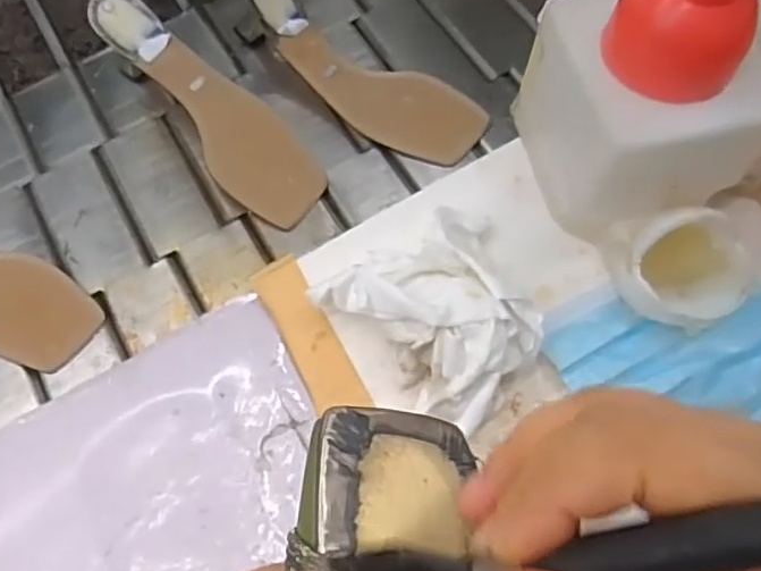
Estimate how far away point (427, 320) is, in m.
0.387
